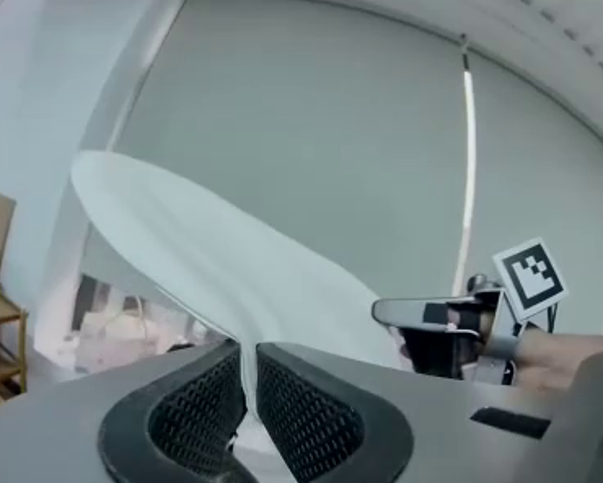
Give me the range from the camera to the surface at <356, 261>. 39.5 in
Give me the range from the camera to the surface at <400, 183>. 40.8 in
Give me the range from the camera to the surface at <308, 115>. 39.2 in
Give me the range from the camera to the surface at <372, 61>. 41.1 in
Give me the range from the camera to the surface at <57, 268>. 28.1 in
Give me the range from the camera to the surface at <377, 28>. 41.7 in
